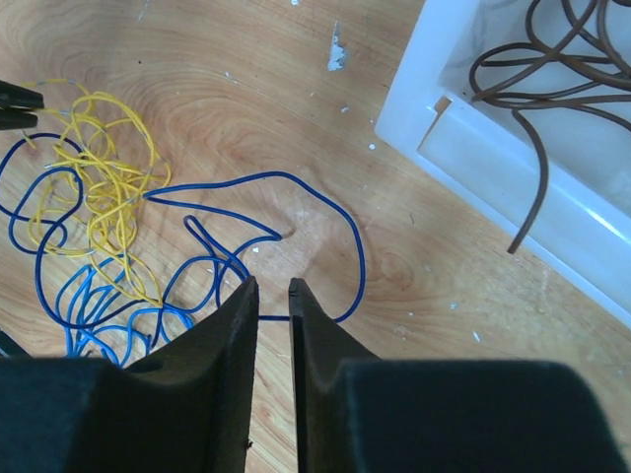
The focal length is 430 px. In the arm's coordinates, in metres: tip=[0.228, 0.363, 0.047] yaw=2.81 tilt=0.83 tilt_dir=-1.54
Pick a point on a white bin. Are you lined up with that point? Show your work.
White bin: at (623, 231)
Where the gripper would land if lowered vertically: (307, 272)
Offset right in the image ≈ 0.096 m
Offset up in the image ≈ 0.026 m
Image right, in the arm's axes = (cos(yaw), sin(yaw)) = (cos(2.81), sin(2.81)) = (-0.946, 0.326)
Image up, in the arm's axes = (-sin(yaw), cos(yaw)) = (-0.326, -0.946)
Move = offset right × image right + offset up × image up = 0.096 × (-0.946, 0.326) + 0.026 × (-0.326, -0.946) = (-0.099, 0.007) m
Goal = tip + move = (0.228, 0.363) + (-0.099, 0.007) = (0.129, 0.370) m
Distance to move = √((-0.099)² + 0.007²) = 0.099 m
Lined up (within 0.02 m)? 0.099 ≥ 0.02, so no
